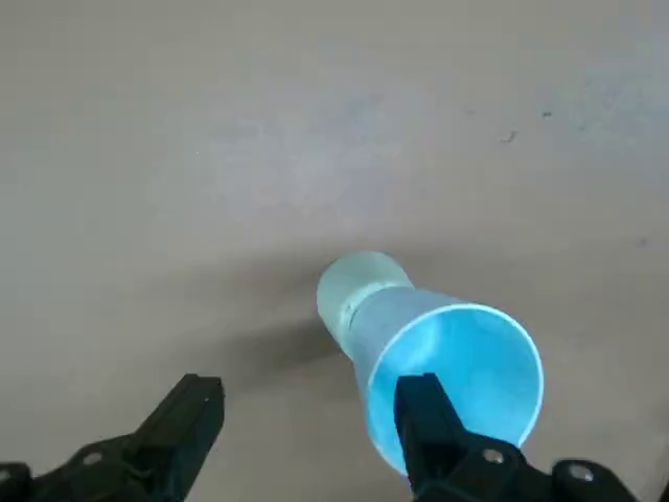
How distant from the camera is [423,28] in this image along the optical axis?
302 millimetres

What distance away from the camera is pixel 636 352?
0.348 meters

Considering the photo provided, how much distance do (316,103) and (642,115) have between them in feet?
0.864

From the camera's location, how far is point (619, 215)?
33.2cm

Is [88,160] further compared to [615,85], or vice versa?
[615,85]

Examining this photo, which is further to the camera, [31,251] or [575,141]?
[575,141]

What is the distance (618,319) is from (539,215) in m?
0.117

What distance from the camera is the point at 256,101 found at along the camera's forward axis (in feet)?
0.981

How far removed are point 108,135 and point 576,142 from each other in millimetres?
361

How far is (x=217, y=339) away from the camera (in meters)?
0.317

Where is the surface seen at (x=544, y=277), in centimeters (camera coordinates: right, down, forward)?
(17.1, 1.8, 33.3)

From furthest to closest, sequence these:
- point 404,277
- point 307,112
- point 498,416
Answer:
point 307,112 > point 404,277 > point 498,416

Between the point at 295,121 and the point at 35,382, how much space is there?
28.3 cm

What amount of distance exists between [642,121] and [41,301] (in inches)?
19.39

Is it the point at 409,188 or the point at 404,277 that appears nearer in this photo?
the point at 404,277

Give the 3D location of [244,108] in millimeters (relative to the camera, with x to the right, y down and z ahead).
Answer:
(-69, -109, 299)

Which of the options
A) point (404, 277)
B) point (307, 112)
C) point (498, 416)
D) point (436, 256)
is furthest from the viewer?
point (436, 256)

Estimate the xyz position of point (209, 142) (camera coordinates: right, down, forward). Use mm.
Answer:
(-95, -84, 300)

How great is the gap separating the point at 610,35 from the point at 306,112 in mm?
247

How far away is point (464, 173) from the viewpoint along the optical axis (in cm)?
31.8

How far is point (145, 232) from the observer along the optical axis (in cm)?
30.3

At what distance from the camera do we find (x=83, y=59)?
28.6 cm

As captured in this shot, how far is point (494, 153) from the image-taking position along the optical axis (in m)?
0.318
